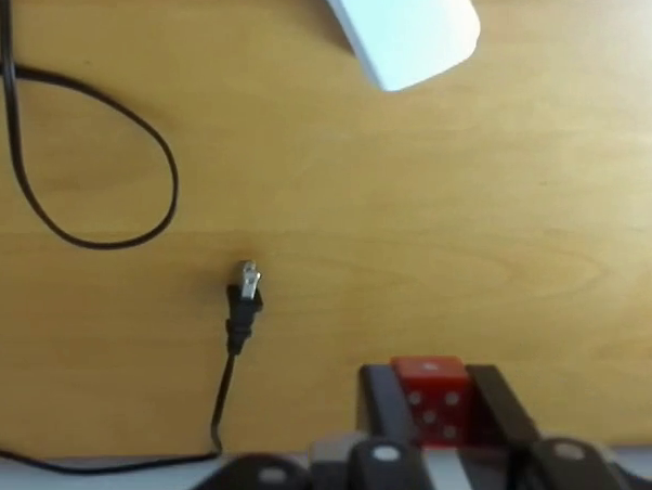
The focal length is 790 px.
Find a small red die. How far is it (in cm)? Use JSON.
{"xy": [433, 378], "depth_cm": 15.7}
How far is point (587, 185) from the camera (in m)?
0.398
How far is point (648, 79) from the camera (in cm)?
35.2
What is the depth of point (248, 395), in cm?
52.5
